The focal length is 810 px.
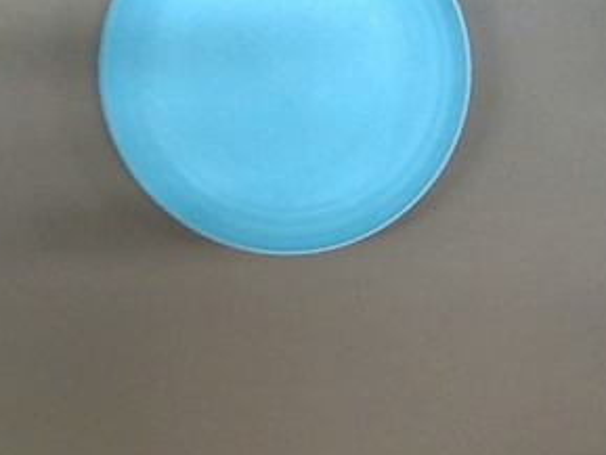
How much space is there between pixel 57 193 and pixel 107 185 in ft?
0.103

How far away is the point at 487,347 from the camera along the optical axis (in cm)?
50.9

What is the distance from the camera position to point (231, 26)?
450 mm

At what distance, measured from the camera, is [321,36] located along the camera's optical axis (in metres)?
0.450

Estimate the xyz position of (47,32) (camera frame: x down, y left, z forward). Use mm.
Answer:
(-111, 145, 455)

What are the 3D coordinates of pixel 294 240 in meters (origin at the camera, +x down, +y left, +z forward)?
(0.007, 0.005, 0.475)

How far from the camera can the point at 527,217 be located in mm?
481

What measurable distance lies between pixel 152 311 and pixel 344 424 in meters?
0.144

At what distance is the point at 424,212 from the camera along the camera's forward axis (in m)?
0.483

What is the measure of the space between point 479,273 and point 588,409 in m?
0.120

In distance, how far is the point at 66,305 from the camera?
50.9cm

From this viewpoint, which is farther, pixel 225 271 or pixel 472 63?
pixel 225 271

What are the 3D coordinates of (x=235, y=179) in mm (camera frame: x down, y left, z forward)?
(-28, 39, 474)

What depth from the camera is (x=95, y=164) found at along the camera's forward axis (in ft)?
1.574

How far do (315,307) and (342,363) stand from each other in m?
0.042

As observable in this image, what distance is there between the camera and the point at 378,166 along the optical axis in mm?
468

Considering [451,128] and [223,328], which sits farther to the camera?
[223,328]

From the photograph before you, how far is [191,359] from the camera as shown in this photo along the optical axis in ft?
1.701

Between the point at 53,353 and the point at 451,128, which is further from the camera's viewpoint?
the point at 53,353

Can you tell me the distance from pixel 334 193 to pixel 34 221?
0.182 m

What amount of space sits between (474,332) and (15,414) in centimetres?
30.1
